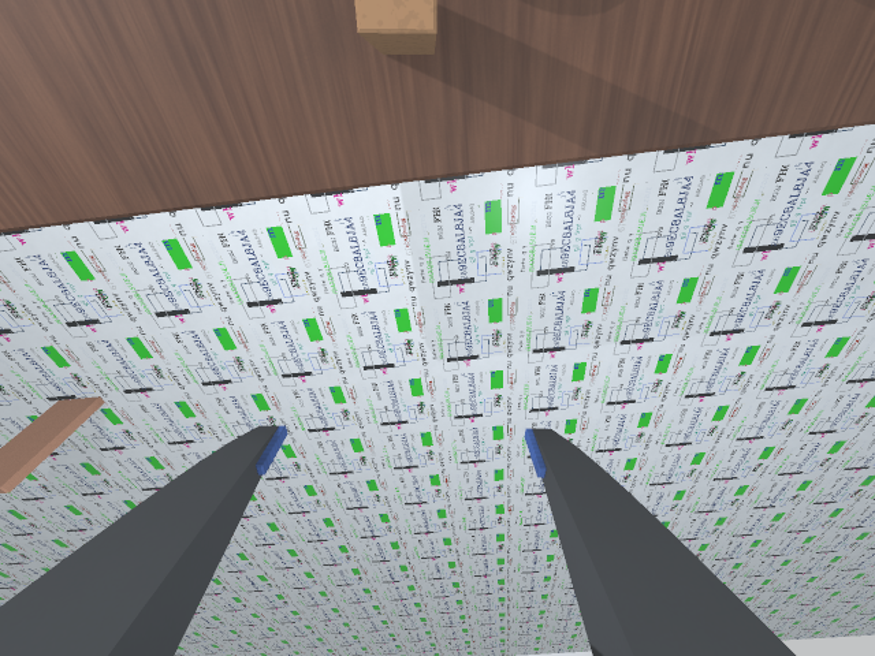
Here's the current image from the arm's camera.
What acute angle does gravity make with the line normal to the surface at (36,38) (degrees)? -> 0
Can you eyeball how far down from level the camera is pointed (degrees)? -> 56
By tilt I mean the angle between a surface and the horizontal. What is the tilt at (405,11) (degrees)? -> 0
